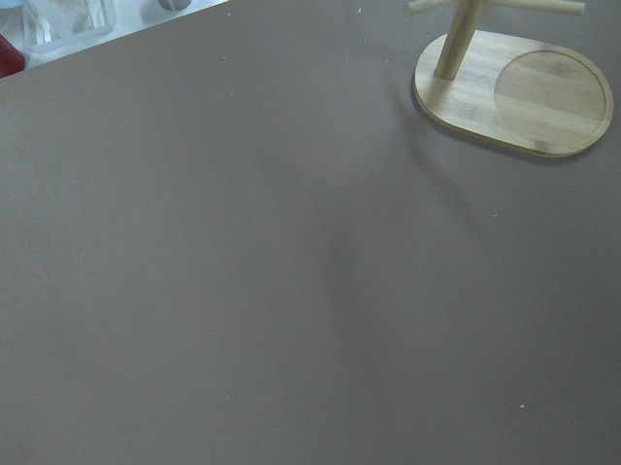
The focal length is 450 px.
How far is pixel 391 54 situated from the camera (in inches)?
20.81

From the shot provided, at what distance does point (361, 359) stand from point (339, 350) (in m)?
0.023

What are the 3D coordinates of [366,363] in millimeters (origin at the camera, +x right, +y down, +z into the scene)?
(54, 126, 440)

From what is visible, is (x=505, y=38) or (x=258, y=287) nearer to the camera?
(x=258, y=287)

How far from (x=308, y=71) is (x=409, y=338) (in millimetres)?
322

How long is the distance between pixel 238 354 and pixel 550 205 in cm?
35.7

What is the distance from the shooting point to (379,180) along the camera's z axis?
0.489 metres

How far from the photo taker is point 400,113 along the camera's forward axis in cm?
50.8

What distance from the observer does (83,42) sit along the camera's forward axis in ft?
2.210

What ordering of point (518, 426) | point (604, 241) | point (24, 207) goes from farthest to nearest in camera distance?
point (24, 207), point (604, 241), point (518, 426)

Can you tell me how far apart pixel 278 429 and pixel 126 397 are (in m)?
0.153

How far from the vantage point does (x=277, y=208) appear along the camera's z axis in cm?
48.7

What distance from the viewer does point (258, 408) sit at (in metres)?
0.434

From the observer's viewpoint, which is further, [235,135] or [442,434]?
[235,135]

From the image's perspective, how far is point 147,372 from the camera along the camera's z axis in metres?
0.448

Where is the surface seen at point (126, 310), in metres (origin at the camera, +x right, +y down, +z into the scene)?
(-0.190, 0.078, 0.466)

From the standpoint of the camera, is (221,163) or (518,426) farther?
(221,163)

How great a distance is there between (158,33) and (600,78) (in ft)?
1.692

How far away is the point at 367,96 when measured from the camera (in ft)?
1.693

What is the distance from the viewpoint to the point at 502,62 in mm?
511

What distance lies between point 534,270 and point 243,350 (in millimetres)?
303

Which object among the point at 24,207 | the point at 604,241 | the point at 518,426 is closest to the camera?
the point at 518,426

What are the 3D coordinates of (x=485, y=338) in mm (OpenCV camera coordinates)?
(170, 101, 441)
